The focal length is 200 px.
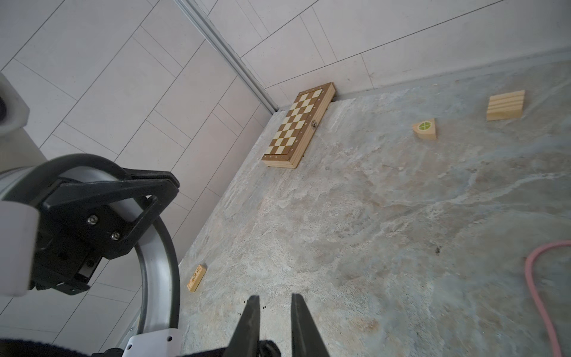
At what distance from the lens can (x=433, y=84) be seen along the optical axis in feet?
1.17

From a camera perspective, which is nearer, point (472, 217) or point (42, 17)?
point (472, 217)

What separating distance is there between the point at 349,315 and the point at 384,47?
1.490 ft

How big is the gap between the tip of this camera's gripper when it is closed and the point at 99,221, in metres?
0.15

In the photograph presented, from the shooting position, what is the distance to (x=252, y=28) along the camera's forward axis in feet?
1.77

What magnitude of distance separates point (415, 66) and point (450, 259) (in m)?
0.35

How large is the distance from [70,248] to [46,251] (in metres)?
0.01

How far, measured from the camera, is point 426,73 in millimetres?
388

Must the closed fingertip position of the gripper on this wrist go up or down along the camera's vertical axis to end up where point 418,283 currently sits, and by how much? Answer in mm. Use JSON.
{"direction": "down", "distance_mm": 50}

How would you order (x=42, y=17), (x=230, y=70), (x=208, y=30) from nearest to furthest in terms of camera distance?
(x=42, y=17)
(x=208, y=30)
(x=230, y=70)

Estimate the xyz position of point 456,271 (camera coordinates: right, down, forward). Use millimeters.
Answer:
(200, 81, 220)

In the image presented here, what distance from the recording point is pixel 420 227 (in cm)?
26.3

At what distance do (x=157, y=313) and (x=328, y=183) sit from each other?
33.0cm

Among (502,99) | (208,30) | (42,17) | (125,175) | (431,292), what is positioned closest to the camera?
(125,175)

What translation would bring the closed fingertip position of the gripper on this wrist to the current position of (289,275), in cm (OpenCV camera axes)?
(2.7, 8.9, 26.3)

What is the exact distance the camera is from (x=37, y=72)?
0.46 metres

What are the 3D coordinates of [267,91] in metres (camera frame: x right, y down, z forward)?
(-0.028, -0.347, 0.741)

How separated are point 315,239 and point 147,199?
0.27 m

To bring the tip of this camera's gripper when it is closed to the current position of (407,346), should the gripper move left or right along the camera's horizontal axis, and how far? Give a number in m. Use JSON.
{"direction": "right", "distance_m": 0.145}

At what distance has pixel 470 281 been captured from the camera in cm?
20.9

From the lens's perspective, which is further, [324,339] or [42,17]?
[42,17]

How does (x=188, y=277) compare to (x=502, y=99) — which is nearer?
(x=502, y=99)

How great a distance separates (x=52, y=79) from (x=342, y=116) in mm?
694

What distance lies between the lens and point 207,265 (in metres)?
0.55

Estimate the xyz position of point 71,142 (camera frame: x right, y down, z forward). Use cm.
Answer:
(-52.2, -12.1, 51.5)

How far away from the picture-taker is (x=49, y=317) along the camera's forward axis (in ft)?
1.81

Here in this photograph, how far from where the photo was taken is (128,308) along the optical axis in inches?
25.96
